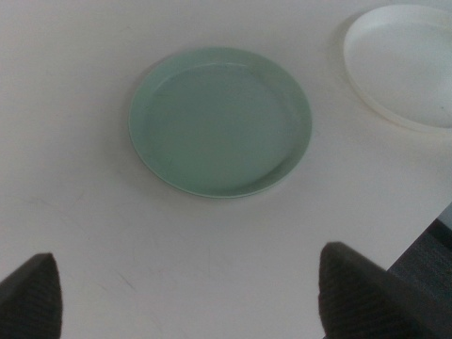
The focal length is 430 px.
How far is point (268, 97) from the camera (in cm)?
48.0
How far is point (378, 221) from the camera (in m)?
0.40
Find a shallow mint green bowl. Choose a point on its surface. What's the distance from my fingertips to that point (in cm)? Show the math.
Where the fingertips would meet: pixel (193, 280), depth ≈ 11.9 cm
Shallow mint green bowl: pixel (220, 117), depth ≈ 46.3 cm
Forward = object depth − fingertip depth = 46.3 − 11.9 = 34.4 cm
Right of the fingertips ≈ 4.1 cm
Down from the fingertips ≈ -8.8 cm
Total distance = √(forward² + right² + down²) = √(34.4² + 4.1² + (-8.8)²) = 35.7 cm
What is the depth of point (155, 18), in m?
0.56
